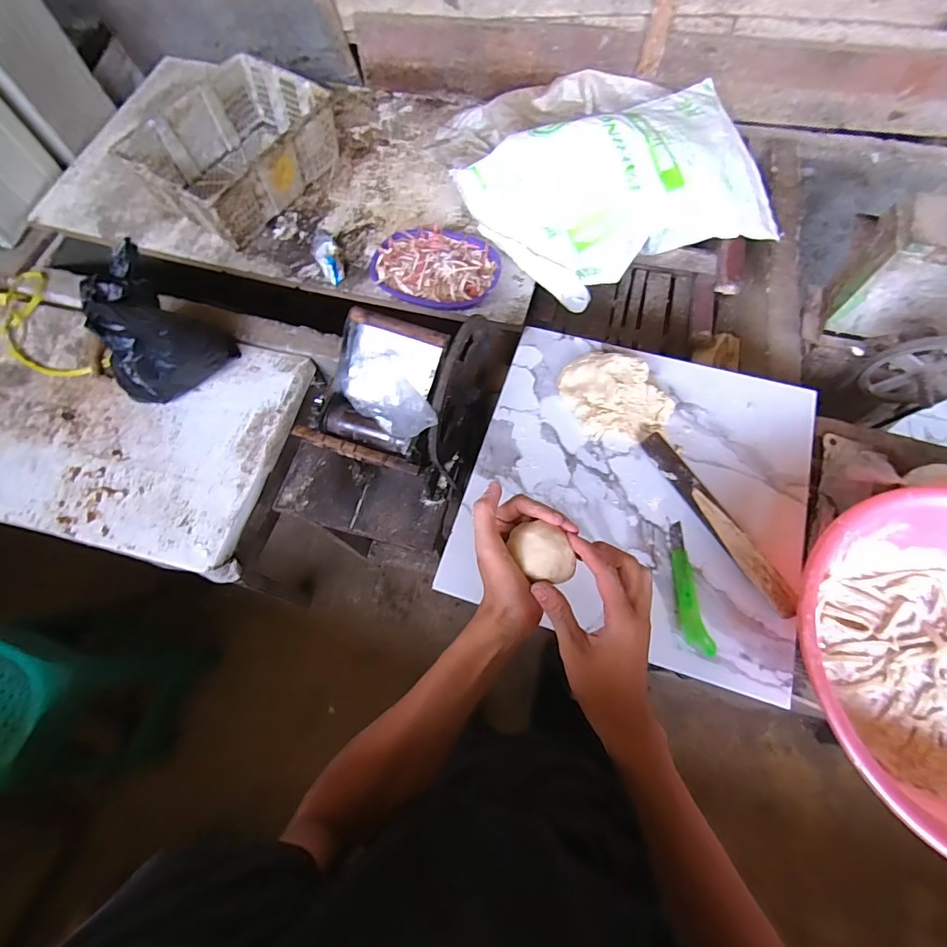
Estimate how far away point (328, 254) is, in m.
1.137
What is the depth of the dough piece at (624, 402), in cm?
76.4
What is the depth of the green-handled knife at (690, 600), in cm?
65.7
